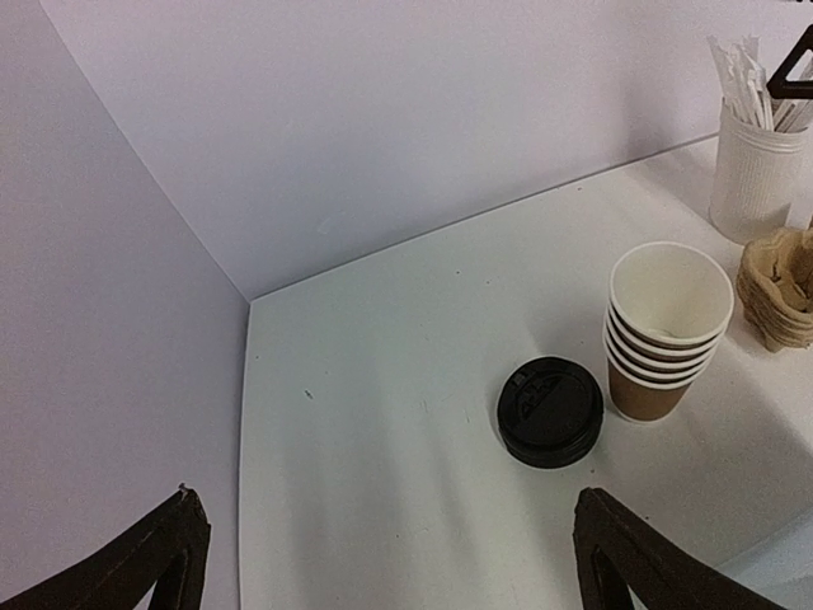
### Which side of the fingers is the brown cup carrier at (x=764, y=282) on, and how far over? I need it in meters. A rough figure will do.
right by 0.31

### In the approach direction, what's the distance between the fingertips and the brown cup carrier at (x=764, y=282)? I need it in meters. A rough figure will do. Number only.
0.19

